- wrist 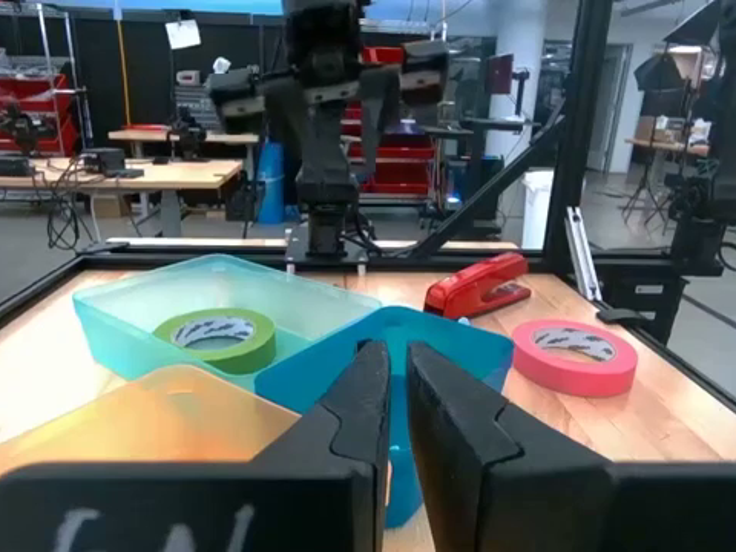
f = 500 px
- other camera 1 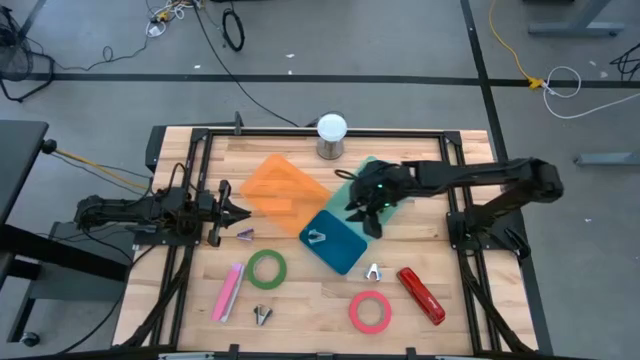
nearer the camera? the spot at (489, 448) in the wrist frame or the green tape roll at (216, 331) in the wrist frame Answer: spot at (489, 448) in the wrist frame
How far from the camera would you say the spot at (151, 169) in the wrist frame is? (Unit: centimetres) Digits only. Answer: 224.0
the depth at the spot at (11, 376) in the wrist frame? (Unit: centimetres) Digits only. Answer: 44.9
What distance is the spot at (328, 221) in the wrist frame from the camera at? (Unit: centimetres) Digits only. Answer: 73.9
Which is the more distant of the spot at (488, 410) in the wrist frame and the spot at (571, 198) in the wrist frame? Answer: spot at (571, 198) in the wrist frame
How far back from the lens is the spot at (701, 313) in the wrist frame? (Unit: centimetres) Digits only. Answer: 278.3
